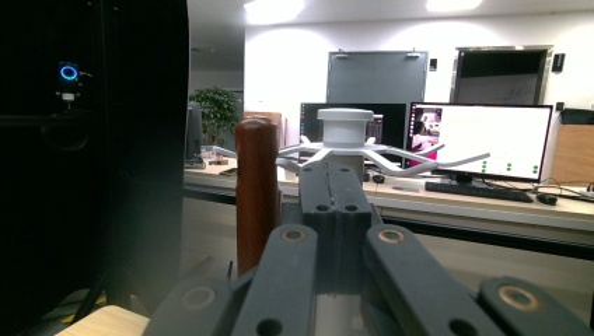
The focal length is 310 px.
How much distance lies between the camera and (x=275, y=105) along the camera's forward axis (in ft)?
16.55

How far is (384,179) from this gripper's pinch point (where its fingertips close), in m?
1.58

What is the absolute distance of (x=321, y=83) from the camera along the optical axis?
15.589 ft

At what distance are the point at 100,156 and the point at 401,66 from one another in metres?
4.05

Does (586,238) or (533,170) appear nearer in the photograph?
(586,238)

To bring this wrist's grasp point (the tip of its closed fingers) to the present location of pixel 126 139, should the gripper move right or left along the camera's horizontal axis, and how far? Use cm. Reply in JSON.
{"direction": "left", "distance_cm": 79.0}

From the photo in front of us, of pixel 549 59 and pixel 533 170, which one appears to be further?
pixel 549 59

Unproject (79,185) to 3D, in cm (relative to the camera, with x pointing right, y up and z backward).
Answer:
(-99.4, -8.0, -138.6)

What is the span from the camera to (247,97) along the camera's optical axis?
5.19 metres

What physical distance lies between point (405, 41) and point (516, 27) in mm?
1324

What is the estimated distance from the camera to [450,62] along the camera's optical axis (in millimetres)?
4123

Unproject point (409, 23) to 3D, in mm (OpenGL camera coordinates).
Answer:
(1595, 2029, -4228)

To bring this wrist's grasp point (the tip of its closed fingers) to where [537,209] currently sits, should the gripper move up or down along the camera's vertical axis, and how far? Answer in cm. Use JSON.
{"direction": "down", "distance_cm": 15.8}

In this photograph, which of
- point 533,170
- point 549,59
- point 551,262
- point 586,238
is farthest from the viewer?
point 549,59

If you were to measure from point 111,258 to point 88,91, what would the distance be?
77.1 cm

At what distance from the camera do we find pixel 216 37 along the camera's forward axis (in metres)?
5.14

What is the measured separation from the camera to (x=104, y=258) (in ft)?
4.71

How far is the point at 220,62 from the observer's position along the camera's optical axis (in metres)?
5.26

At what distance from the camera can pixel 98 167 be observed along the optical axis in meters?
1.38

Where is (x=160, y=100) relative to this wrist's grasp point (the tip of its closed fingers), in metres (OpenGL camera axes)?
(-0.599, 0.305, -1.209)

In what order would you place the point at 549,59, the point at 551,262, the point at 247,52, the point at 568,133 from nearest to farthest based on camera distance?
the point at 551,262, the point at 568,133, the point at 549,59, the point at 247,52

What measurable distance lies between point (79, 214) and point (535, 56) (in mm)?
4970

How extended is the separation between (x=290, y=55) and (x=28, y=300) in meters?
4.43

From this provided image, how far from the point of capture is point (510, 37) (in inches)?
151.97

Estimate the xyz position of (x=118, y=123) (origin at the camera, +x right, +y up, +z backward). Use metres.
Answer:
(-0.807, 0.201, -1.377)

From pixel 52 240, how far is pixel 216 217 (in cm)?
73.4

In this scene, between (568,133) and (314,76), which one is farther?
(314,76)
